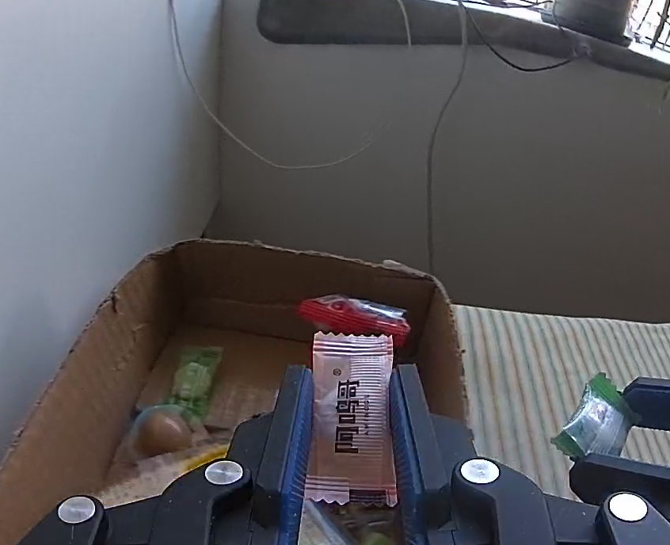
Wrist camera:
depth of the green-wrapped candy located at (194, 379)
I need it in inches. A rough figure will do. 10 in
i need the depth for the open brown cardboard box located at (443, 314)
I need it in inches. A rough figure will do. 10 in
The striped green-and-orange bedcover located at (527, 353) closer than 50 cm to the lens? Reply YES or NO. YES
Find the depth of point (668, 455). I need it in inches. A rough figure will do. 9 in
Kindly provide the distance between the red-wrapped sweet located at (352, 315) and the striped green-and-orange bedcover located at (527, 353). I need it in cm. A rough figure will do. 14 cm
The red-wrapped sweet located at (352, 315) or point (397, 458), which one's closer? point (397, 458)
